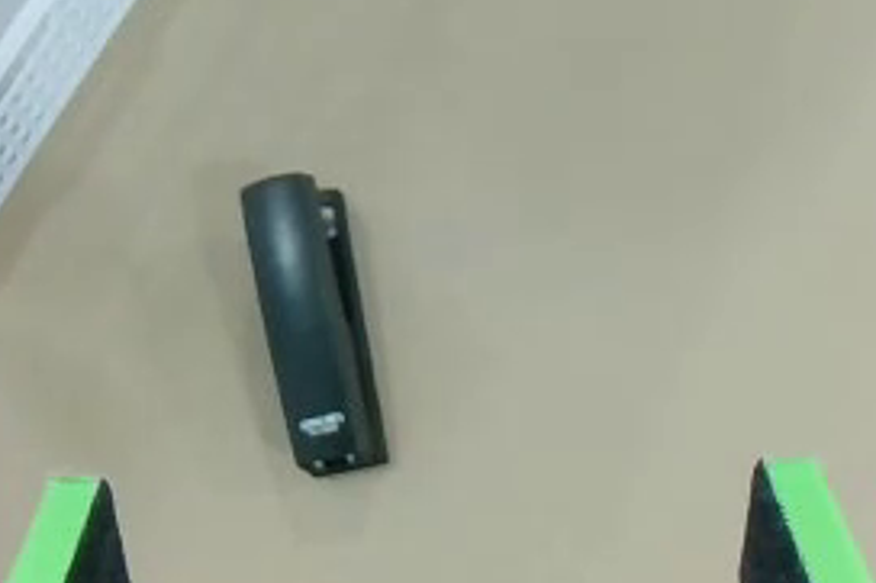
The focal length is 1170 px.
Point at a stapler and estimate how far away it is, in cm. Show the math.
Pixel: (314, 323)
Edge pixels: (288, 176), (339, 471)
Apparent span = sqrt((339 - 288)^2 + (471 - 176)^2) = 299 px
Physical span: about 11.5 cm
Depth = focal length * physical span / apparent span = 1170 * 11.5 / 299 = 45.0 cm
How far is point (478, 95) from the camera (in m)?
0.506
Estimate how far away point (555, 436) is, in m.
0.449
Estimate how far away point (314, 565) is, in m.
0.449
